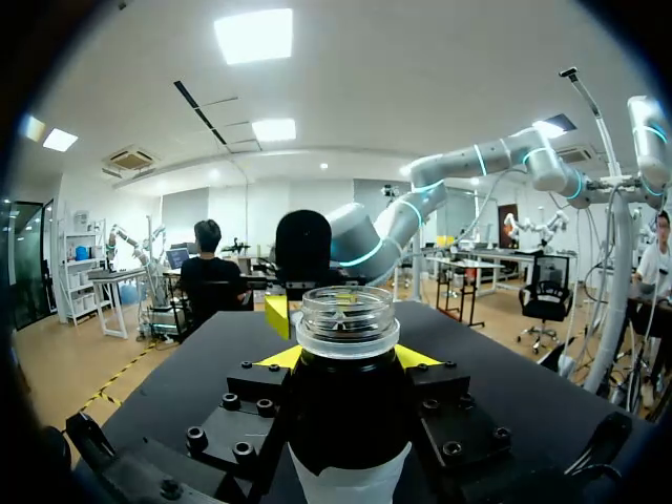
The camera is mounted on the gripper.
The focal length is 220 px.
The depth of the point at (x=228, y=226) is 368.7 cm.
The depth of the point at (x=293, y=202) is 380.2 cm.
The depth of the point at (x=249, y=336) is 46.7 cm.
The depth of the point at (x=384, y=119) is 208.4 cm.
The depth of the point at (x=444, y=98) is 156.6 cm.
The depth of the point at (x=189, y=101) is 129.6 cm.
